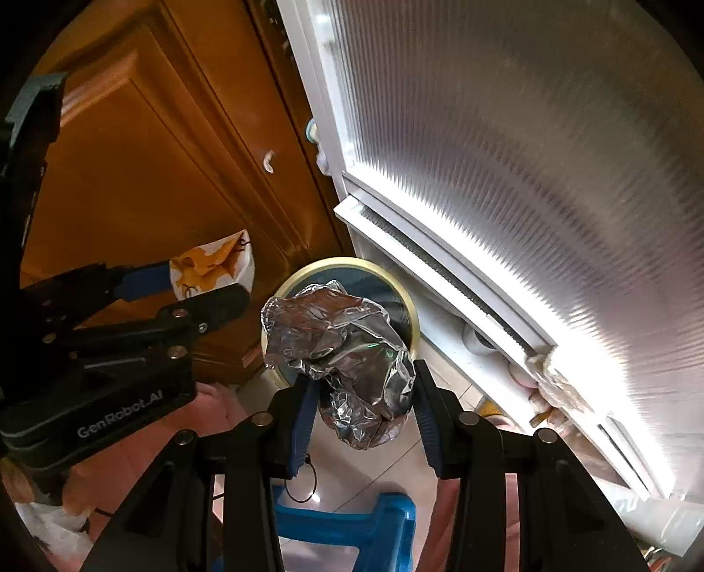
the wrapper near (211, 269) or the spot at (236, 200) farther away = spot at (236, 200)
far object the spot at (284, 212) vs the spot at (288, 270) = spot at (288, 270)
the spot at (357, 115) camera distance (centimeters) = 16
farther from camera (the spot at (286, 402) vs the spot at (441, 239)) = spot at (441, 239)
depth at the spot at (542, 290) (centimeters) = 15
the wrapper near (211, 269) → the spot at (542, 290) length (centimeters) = 20
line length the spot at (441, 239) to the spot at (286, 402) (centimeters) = 15
